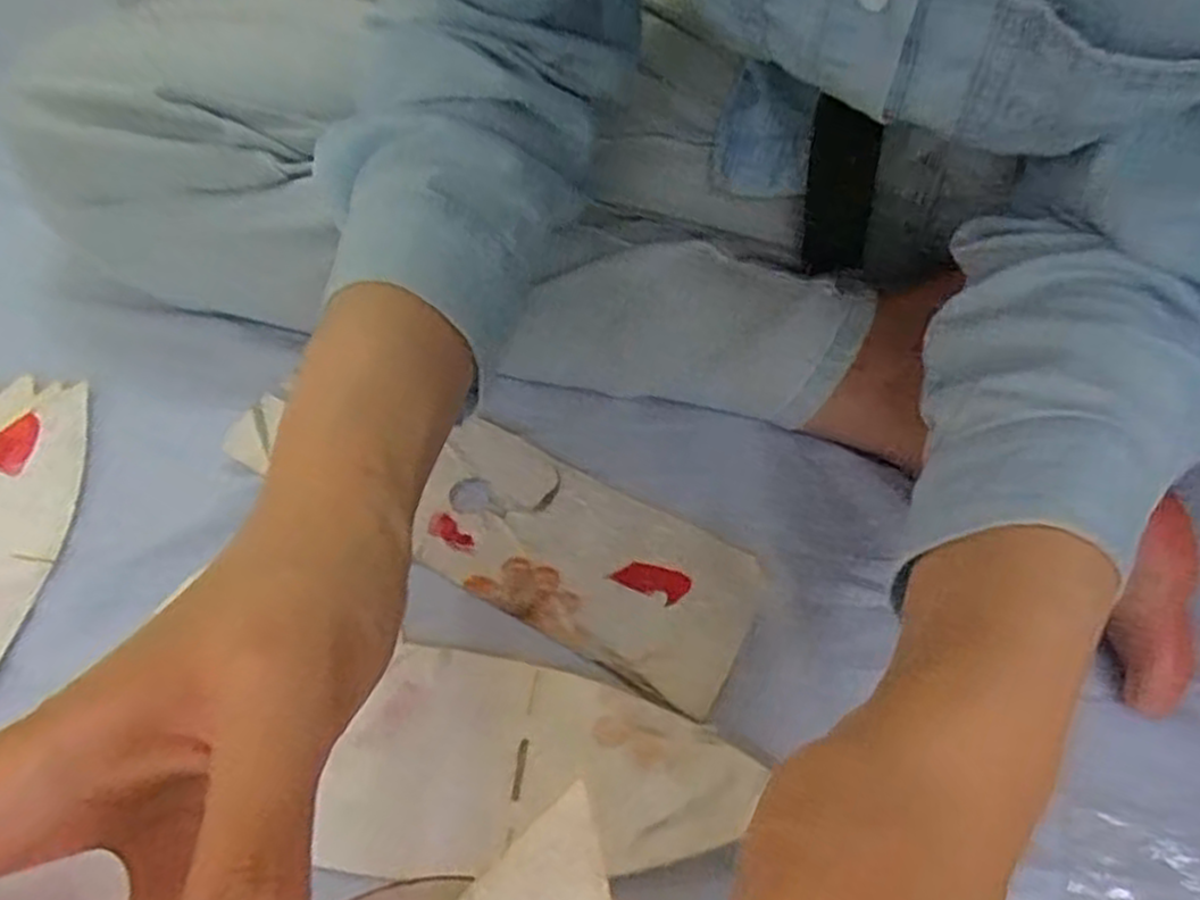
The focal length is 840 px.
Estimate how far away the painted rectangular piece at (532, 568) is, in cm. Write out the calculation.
Opposite edges: (267, 396), (740, 651)
Real size ≈ 24.9 cm
Apparent size = √((740 - 267)² + (651 - 396)²) = 537 px
Distance from the camera = focal length · real size / apparent size = 840 · 24.9 / 537 = 38.9 cm
